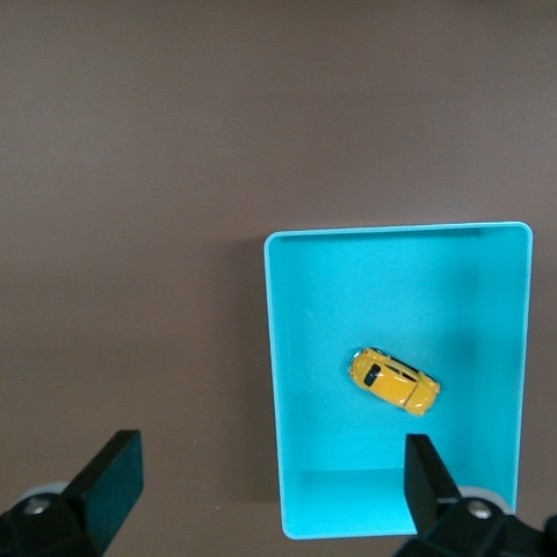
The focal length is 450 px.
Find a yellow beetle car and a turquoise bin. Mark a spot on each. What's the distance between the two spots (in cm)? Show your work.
Yellow beetle car: pixel (398, 383), depth ≈ 49.9 cm
Turquoise bin: pixel (434, 295), depth ≈ 51.3 cm
Gap in the image plane ≈ 10.7 cm
Depth gap = 51.3 - 49.9 = 1.4 cm
Distance = sqrt(gap in the image plane^2 + depth gap^2) = sqrt(10.7^2 + 1.4^2) = 10.8 cm
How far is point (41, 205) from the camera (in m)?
0.49
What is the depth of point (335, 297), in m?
0.51
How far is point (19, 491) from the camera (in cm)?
56.1
